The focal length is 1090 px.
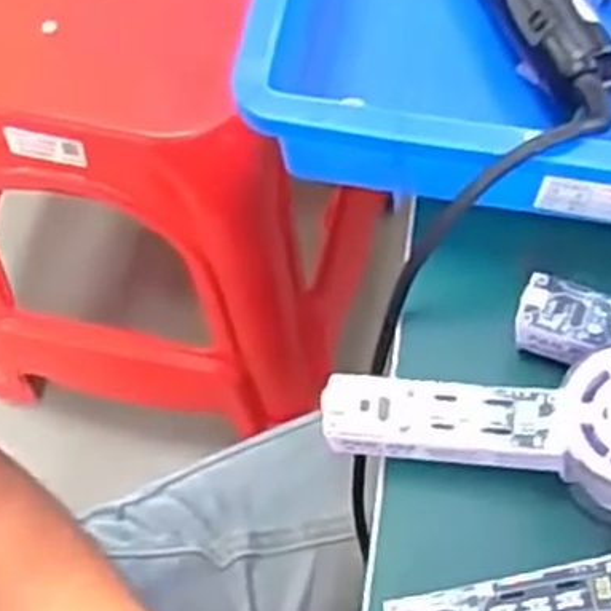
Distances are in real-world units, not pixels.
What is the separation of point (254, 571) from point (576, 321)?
0.832 ft

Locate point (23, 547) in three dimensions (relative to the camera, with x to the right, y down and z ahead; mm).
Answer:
(-94, 82, 379)

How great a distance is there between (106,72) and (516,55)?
0.433 meters

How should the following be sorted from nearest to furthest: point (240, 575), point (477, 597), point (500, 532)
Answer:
point (477, 597)
point (500, 532)
point (240, 575)

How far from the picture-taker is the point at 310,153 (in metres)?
0.468

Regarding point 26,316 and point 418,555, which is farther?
point 26,316

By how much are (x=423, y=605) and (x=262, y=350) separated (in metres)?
0.703

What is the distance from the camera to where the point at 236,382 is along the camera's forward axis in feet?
3.665

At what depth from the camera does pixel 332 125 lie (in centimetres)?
44.5

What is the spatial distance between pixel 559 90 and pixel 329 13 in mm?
138

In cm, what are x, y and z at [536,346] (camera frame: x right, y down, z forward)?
(9.8, 1.8, 45.7)

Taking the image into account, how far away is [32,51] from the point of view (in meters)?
0.884

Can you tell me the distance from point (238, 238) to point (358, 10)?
1.421ft

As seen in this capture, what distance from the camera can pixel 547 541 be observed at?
17.42 inches

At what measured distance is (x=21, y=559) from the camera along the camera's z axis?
378mm

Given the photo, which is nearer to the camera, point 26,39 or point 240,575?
point 240,575

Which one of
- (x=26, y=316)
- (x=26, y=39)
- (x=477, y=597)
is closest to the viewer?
(x=477, y=597)

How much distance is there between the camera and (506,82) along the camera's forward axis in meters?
0.534

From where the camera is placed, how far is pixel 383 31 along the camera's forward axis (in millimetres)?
553

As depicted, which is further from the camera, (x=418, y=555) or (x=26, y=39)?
(x=26, y=39)

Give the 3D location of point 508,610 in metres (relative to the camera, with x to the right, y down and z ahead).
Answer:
(0.073, 0.110, 0.392)

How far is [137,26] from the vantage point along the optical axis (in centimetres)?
89.8

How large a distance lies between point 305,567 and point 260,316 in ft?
1.521
